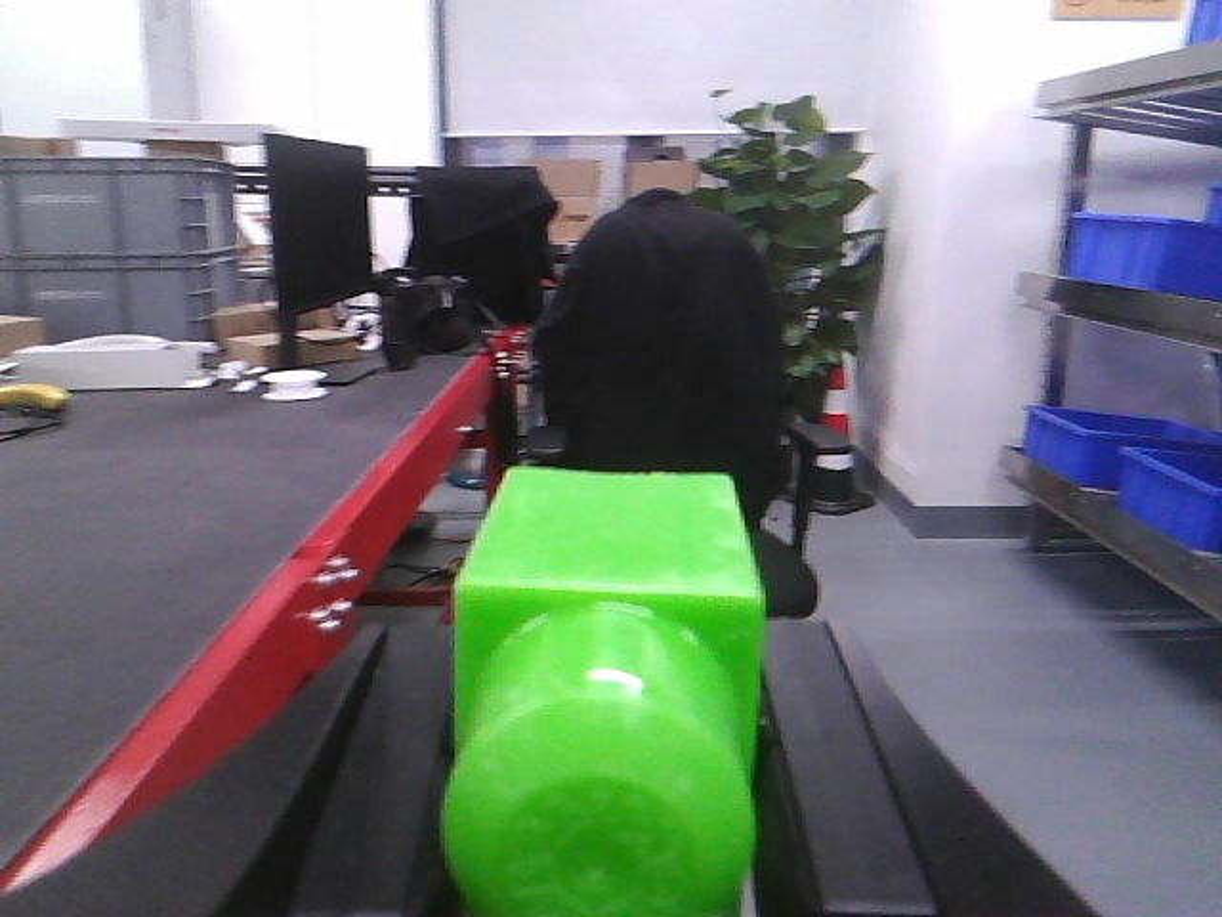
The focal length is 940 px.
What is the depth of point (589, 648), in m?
0.09
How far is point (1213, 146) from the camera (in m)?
3.14
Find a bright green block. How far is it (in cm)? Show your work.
Position in the image: (608, 616)
Endpoints: (455, 688), (756, 702)
Apparent size = sqrt((756 - 455)^2 + (702 - 688)^2) = 301 px
Actual size: about 2.9 cm
Depth = focal length * actual size / apparent size = 940 * 2.9 / 301 = 9.1 cm
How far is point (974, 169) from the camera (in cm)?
324.3
